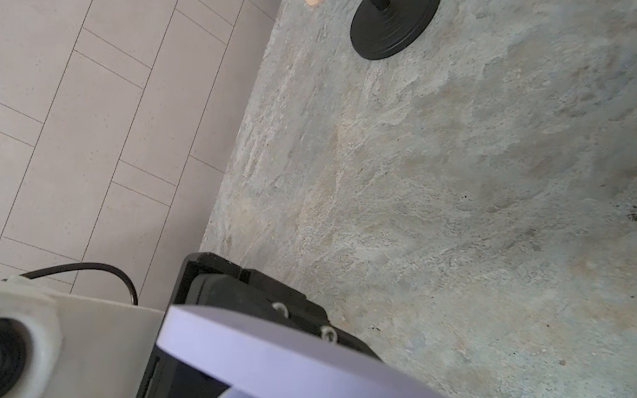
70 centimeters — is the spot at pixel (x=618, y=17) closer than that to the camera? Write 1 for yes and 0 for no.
1
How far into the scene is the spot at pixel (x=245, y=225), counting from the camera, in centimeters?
64.0
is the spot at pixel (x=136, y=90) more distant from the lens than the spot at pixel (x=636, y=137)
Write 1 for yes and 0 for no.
1
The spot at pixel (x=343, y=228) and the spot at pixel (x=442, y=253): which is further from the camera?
spot at pixel (x=343, y=228)
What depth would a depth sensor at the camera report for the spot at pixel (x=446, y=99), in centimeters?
50.3
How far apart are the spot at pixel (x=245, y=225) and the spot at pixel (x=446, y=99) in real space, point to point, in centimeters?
30.9
